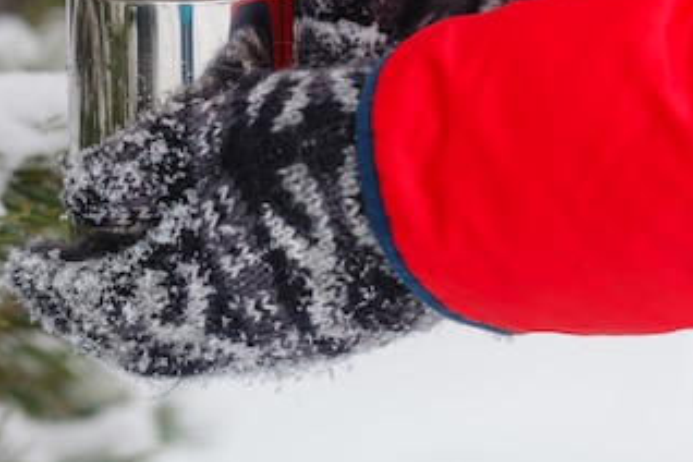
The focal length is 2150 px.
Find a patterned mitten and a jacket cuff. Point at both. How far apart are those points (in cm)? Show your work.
Patterned mitten: pixel (223, 238), depth: about 76.1 cm
Jacket cuff: pixel (382, 214), depth: about 75.6 cm
Gap in the image plane: about 5.7 cm
Depth gap = 76.1 - 75.6 = 0.5 cm
Total distance = sqrt(gap in the image plane^2 + depth gap^2) = sqrt(5.7^2 + 0.5^2) = 5.7 cm
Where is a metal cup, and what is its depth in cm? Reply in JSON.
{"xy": [166, 29], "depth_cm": 78.3}
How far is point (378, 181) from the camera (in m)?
0.76
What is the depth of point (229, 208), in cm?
76.2
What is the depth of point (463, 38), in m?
0.77
